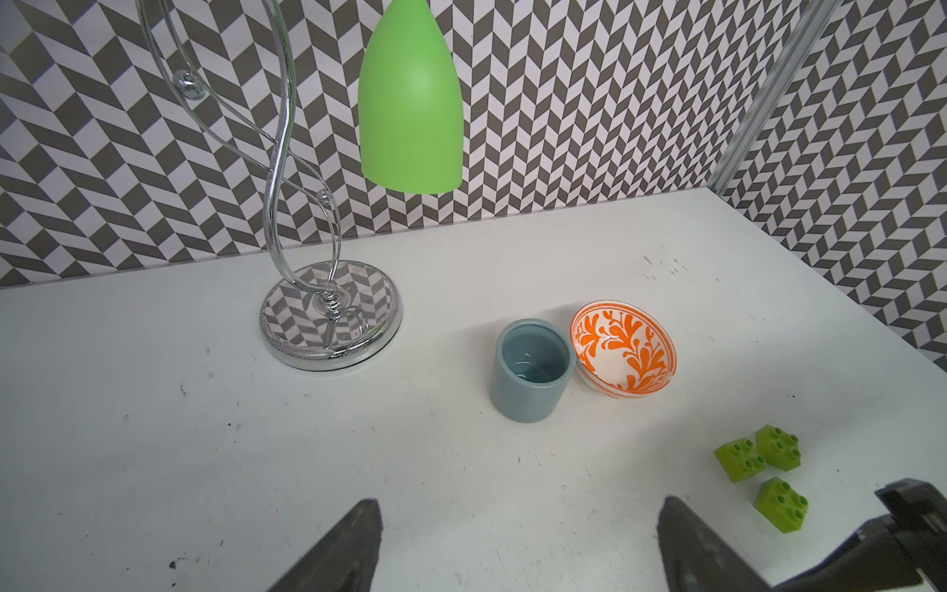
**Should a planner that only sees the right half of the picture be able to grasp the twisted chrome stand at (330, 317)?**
no

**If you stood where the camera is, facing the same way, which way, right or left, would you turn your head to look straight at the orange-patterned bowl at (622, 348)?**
right

